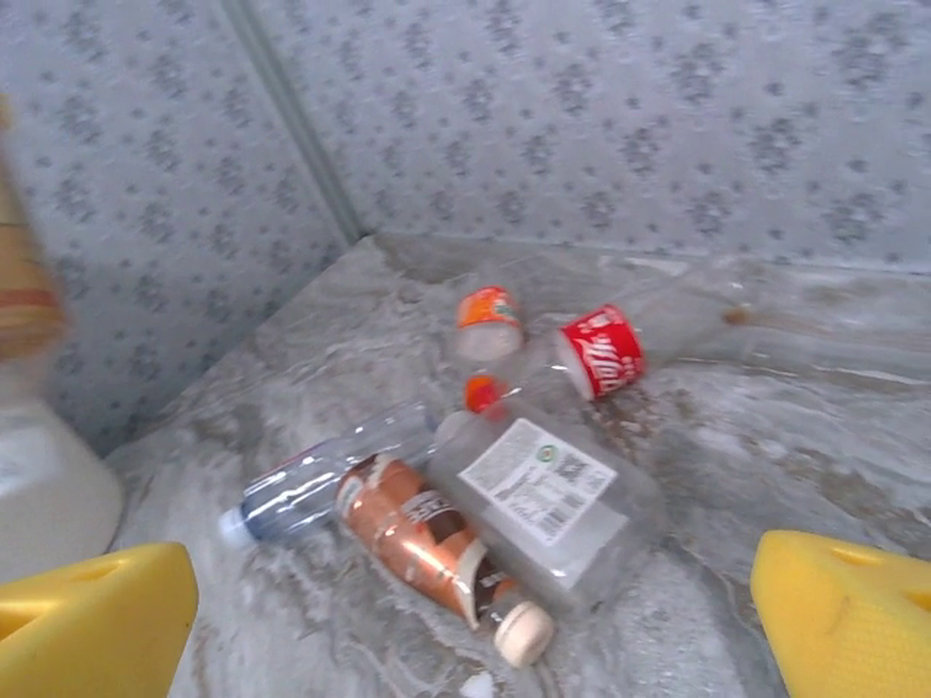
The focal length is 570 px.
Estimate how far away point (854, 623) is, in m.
0.070
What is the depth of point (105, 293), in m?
0.662
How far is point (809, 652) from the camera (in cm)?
8.0
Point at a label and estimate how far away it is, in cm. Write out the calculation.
Pixel: (534, 476)
Edges: (506, 514), (564, 442)
Apparent size = sqrt((564 - 506)^2 + (514 - 442)^2) = 92 px
Actual size ≈ 5.8 cm
Depth = focal length * actual size / apparent size = 570 * 5.8 / 92 = 35.9 cm
